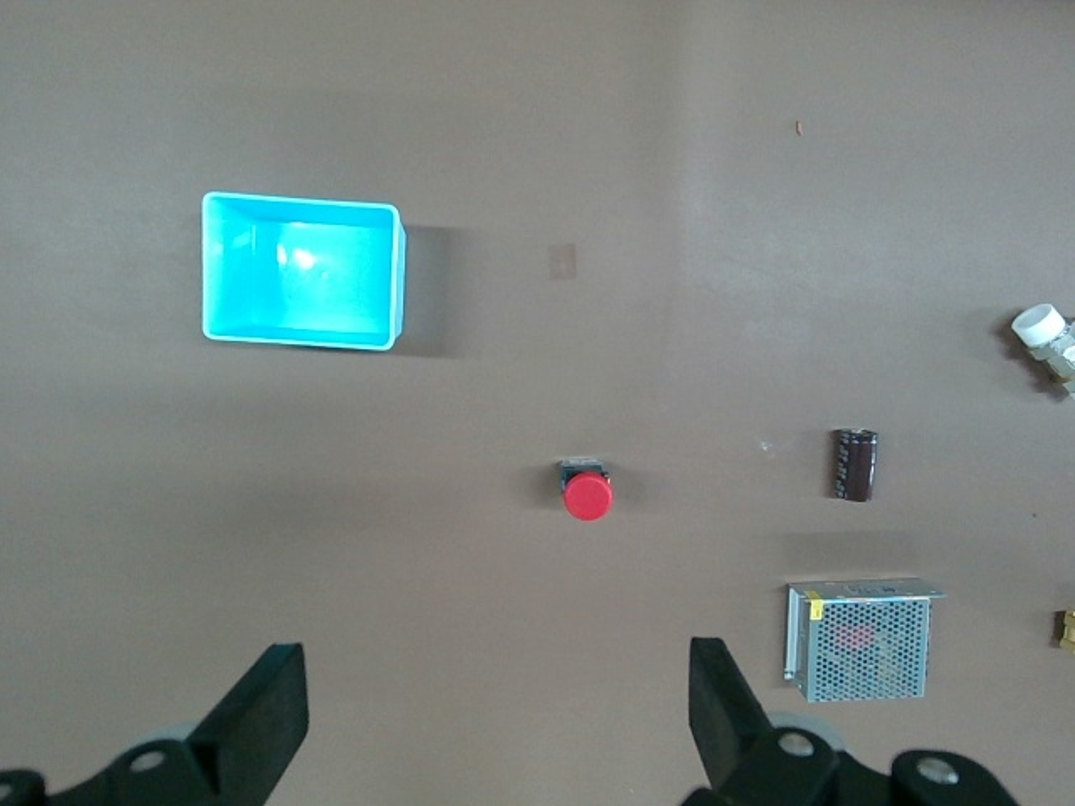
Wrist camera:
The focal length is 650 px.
Using clock directions with 12 straight ahead, is the blue box near <304, 272> nearer 9 o'clock or 3 o'clock for someone in front of the camera facing it?
3 o'clock.
For someone looking through this camera's viewfinder, is the blue box near <304, 272> on their right or left?
Left.
